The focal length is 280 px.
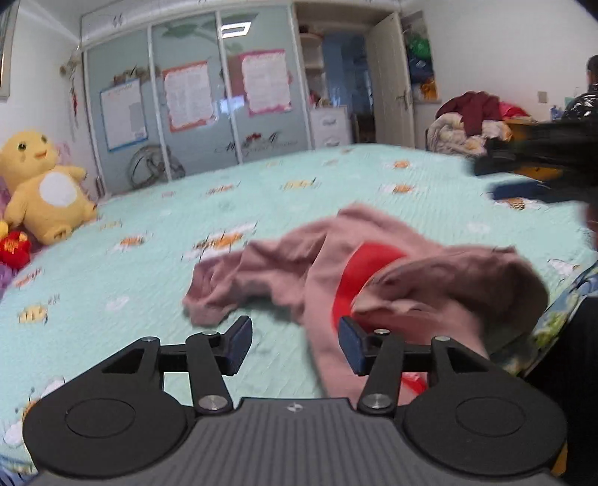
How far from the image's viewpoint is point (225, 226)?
658 millimetres

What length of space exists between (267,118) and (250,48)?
72.1 cm

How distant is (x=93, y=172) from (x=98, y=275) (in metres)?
2.184

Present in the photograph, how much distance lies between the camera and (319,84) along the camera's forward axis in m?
2.660

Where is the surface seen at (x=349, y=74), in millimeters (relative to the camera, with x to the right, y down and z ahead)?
(1029, -3408, 4414)

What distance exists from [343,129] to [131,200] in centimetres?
205.4

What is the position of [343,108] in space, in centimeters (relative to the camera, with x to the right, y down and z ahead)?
(47.0, -141.5, 242.1)

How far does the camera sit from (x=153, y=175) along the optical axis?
2.259 meters

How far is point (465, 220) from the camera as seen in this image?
502mm

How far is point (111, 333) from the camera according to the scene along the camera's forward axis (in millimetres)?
329

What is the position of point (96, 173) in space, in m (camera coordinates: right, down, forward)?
(-1.855, -0.755, 2.038)

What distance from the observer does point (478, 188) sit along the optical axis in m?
0.688

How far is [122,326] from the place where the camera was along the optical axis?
0.345 meters

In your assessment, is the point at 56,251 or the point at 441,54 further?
the point at 441,54

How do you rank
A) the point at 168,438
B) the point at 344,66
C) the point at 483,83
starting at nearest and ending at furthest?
1. the point at 168,438
2. the point at 483,83
3. the point at 344,66

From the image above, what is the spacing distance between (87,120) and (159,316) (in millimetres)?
2595

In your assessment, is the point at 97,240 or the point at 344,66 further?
the point at 344,66

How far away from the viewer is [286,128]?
7.867ft

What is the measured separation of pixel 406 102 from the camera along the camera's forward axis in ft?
7.912

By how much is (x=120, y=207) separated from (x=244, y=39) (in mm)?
1928

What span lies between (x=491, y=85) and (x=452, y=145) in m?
0.850

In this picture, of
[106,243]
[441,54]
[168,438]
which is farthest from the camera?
[441,54]

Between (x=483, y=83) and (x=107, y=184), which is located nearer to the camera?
(x=483, y=83)
